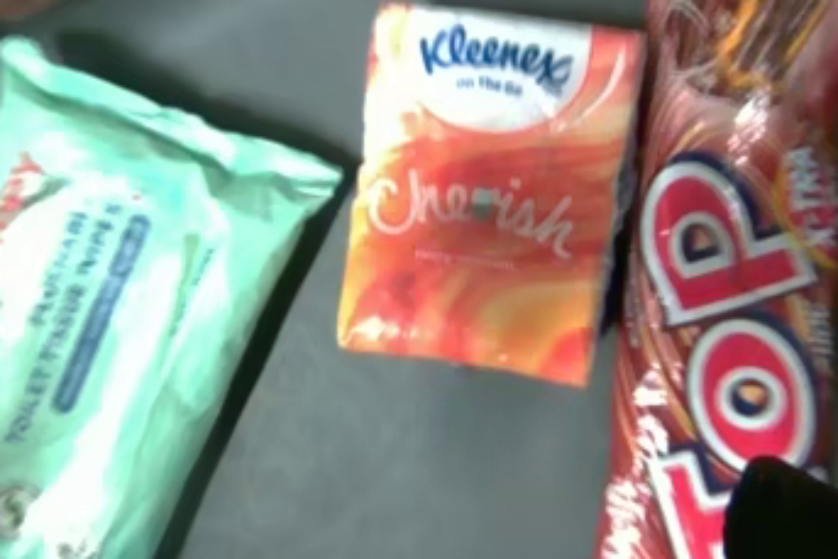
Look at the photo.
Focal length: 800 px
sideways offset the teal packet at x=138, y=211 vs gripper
left 4.6 cm
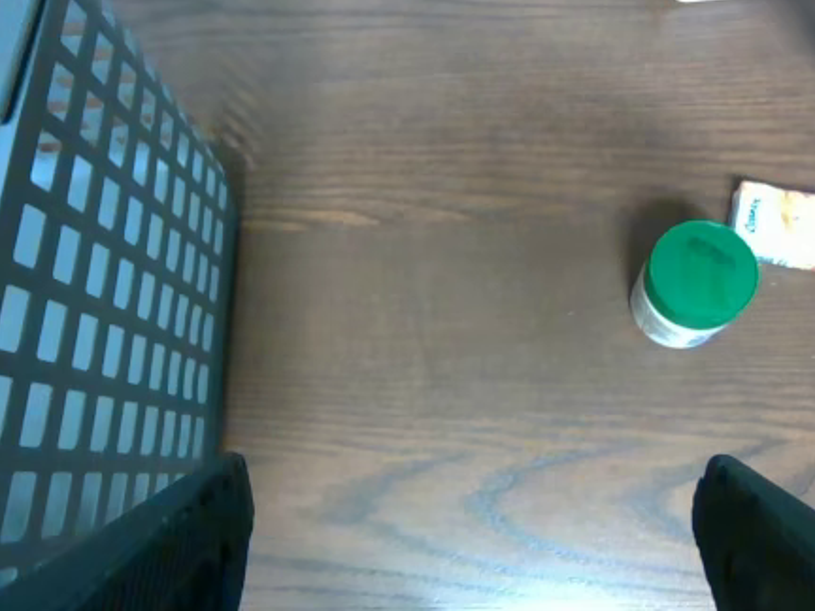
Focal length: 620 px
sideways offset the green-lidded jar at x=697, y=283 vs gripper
right 13.8 cm
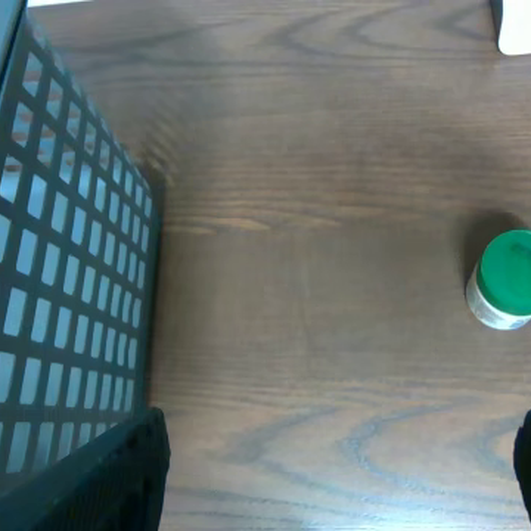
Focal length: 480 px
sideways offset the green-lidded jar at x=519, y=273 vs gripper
right 14.0 cm
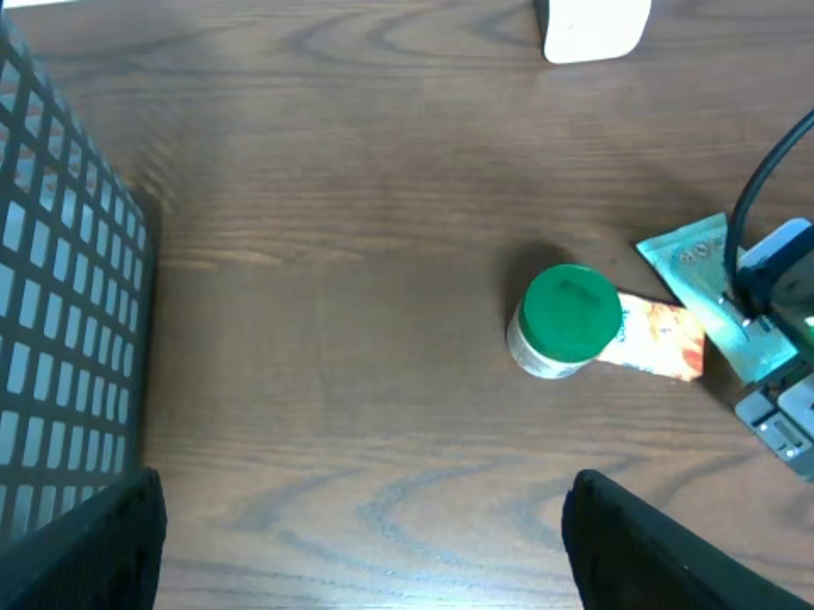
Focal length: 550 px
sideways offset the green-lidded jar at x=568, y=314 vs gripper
right 14.0 cm
